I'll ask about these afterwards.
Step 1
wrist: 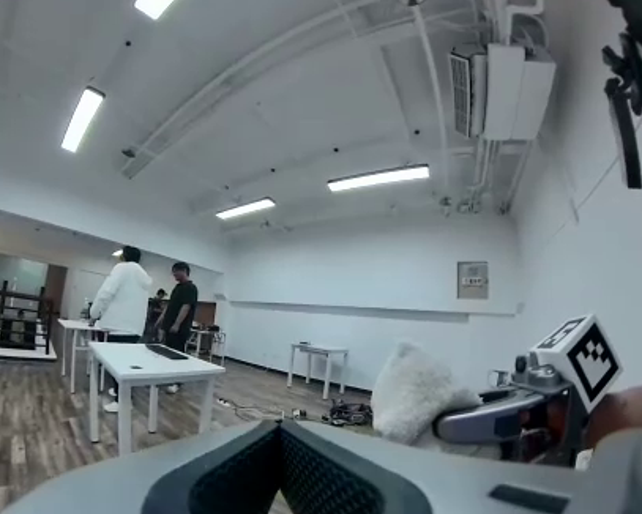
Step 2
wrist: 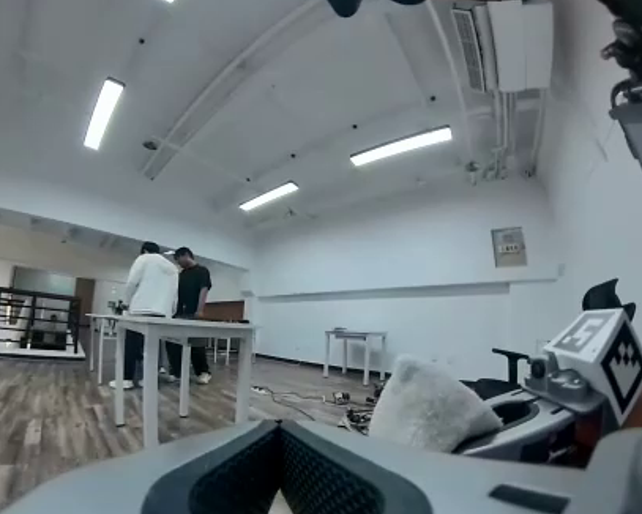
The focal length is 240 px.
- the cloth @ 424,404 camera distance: 0.14 m.
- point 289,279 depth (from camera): 5.07 m.
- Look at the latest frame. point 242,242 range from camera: 5.47 m.
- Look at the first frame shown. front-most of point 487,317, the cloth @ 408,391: The cloth @ 408,391.
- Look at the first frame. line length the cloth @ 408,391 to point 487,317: 3.94 m.
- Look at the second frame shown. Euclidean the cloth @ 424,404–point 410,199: 4.36 m.
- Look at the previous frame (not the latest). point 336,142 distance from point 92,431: 3.99 m.
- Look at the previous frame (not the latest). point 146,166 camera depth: 3.26 m.
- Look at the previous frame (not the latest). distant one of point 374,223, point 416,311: Point 374,223.
